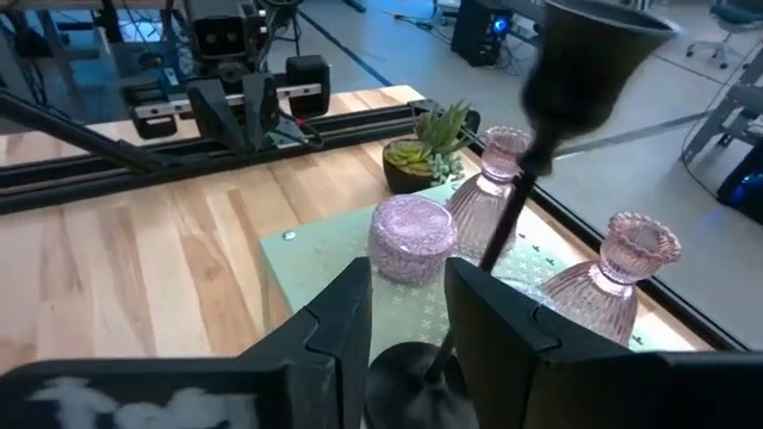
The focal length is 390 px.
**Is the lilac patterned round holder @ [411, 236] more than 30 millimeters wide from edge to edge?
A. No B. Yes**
B.

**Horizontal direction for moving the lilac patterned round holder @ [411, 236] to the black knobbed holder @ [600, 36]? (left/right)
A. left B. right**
B.

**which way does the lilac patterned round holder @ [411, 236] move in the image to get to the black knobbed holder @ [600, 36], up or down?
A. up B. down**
A.

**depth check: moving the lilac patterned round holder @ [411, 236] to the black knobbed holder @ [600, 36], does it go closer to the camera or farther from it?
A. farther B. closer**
B.

